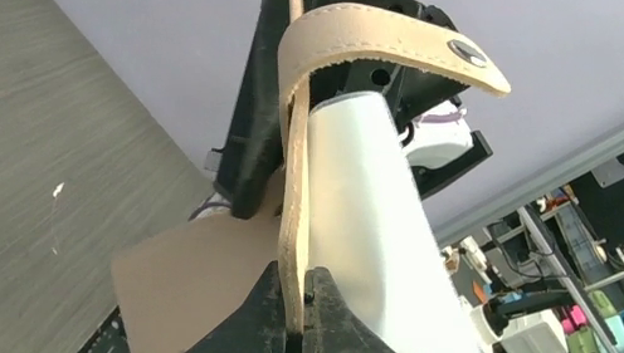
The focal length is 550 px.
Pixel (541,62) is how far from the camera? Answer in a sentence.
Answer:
The camera is 0.805 m from pixel (541,62).
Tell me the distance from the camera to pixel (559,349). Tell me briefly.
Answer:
Around 4.129 m.
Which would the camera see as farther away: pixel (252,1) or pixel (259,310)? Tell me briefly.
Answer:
pixel (252,1)
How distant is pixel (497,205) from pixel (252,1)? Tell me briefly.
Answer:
Straight line: 0.507 m.
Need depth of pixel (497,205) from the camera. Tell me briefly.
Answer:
Depth: 0.890 m.
